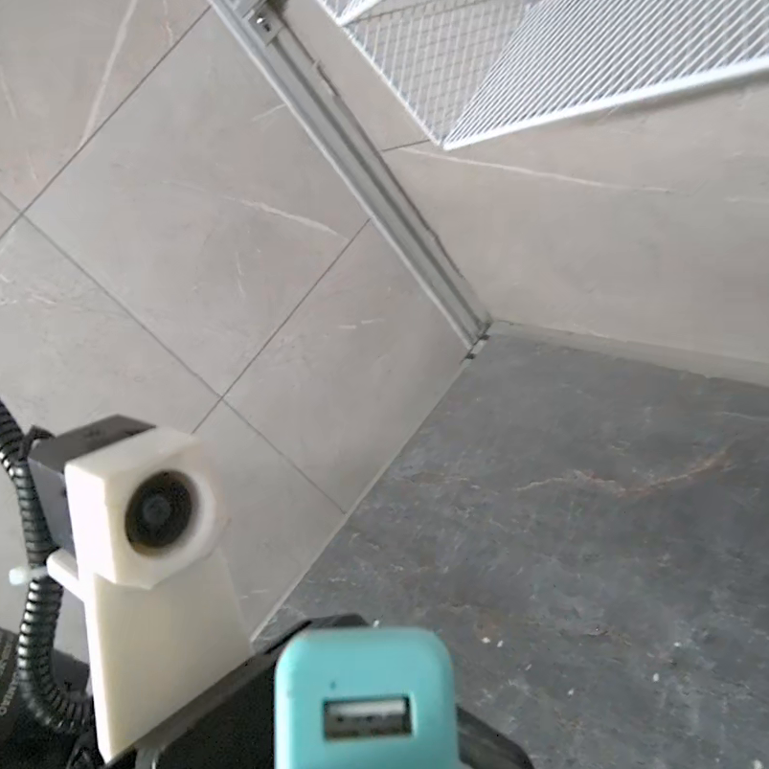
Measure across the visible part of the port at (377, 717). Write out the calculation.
Actual size ≈ 1.2 cm
Opposite edges: (324, 721), (410, 715)
Size in the image = sqrt((410 - 324)^2 + (721 - 715)^2) = 86 px
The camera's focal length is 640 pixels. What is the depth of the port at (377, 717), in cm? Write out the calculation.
Distance = focal length * actual size / size in the image = 640 * 1.2 / 86 = 8.9 cm
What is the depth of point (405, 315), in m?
0.81
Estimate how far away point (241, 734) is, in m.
0.18
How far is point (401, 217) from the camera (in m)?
0.75
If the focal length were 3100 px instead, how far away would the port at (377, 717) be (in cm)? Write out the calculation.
Distance = focal length * actual size / size in the image = 3100 * 1.2 / 86 = 43.3 cm
